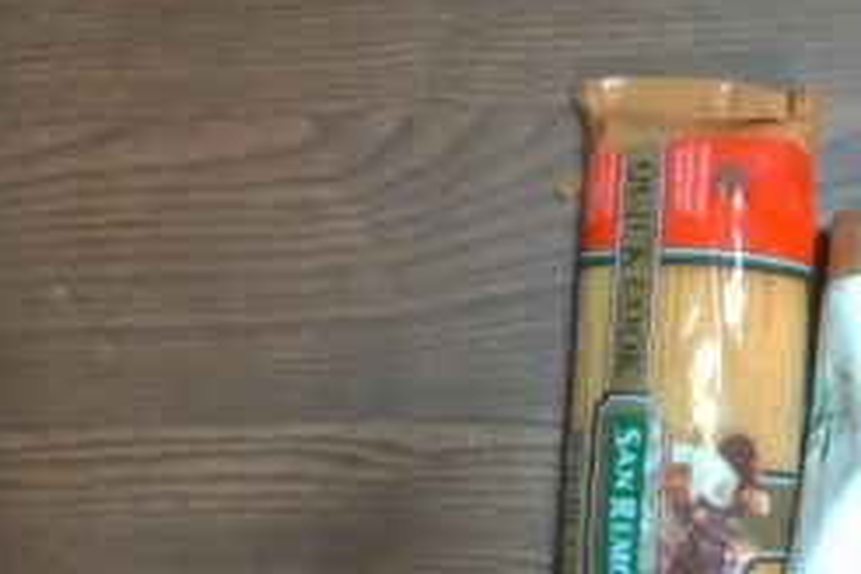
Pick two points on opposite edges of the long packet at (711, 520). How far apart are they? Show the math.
Actual size ≈ 7.9 cm
Edges: (566, 511), (790, 525)
Size in the image = sqrt((790 - 566)^2 + (525 - 511)^2) = 224 px
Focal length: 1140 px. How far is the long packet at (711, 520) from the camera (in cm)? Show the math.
Depth = focal length * actual size / size in the image = 1140 * 7.9 / 224 = 40.2 cm
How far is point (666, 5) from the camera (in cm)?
45.2
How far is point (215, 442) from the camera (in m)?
0.449
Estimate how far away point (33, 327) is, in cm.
45.7
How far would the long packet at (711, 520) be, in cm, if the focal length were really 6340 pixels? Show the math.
Depth = focal length * actual size / size in the image = 6340 * 7.9 / 224 = 223.6 cm
